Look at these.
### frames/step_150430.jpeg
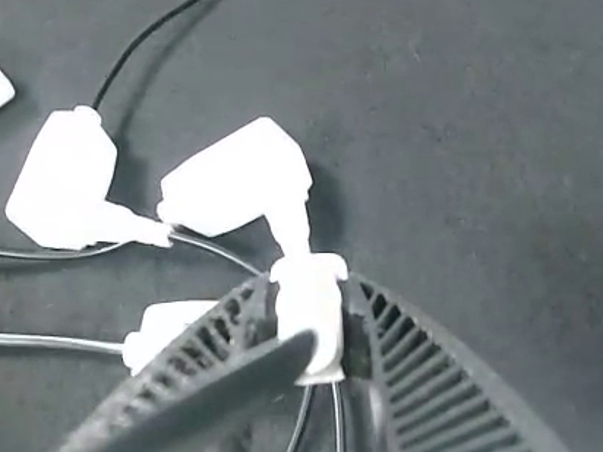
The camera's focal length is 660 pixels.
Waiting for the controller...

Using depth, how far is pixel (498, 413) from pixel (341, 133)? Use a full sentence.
From pixel (498, 413) to pixel (341, 133) it is 18.2 centimeters.
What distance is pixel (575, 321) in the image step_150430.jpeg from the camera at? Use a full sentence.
The depth at pixel (575, 321) in the image step_150430.jpeg is 21.0 centimeters.
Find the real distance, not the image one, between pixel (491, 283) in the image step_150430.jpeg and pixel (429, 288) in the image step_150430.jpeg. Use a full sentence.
The straight-line distance between pixel (491, 283) in the image step_150430.jpeg and pixel (429, 288) in the image step_150430.jpeg is 2.1 centimeters.
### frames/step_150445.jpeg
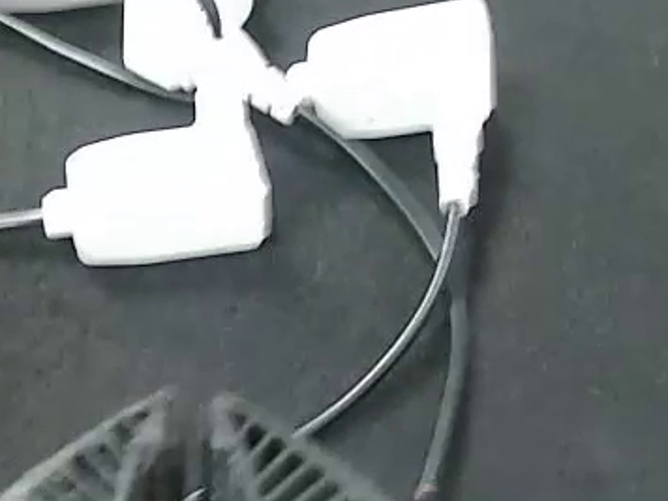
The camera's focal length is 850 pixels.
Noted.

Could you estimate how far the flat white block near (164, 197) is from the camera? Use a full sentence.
Looking through the camera, the flat white block near (164, 197) is about 20.2 centimeters away.
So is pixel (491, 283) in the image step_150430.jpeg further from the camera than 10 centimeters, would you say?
yes
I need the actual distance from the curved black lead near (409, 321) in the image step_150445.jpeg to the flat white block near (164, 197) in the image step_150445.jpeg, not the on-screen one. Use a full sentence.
The 3D distance between the curved black lead near (409, 321) in the image step_150445.jpeg and the flat white block near (164, 197) in the image step_150445.jpeg comes to 6.5 centimeters.
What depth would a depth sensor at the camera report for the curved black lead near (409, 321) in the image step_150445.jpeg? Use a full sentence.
The curved black lead near (409, 321) in the image step_150445.jpeg is at a depth of 20.1 centimeters.
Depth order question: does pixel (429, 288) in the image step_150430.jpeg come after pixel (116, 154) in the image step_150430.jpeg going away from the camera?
no
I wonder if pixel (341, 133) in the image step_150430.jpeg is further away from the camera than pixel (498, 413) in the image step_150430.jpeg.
yes
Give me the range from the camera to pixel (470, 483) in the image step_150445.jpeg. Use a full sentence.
Measured from the camera, pixel (470, 483) in the image step_150445.jpeg is 18.4 centimeters away.
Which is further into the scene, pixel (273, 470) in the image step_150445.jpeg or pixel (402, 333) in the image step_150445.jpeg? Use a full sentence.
Looking at pixel (273, 470) in the image step_150445.jpeg and pixel (402, 333) in the image step_150445.jpeg, the one further back is pixel (402, 333) in the image step_150445.jpeg.
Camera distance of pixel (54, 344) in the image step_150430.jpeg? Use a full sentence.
Judging by eye, pixel (54, 344) in the image step_150430.jpeg is 25.4 centimeters from the camera.
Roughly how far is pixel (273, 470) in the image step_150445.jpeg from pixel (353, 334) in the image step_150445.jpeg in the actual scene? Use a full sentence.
Measured point to point, pixel (273, 470) in the image step_150445.jpeg and pixel (353, 334) in the image step_150445.jpeg are 9.4 centimeters apart.
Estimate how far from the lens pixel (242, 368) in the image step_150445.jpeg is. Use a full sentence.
Pixel (242, 368) in the image step_150445.jpeg has a depth from the camera of 19.4 centimeters.
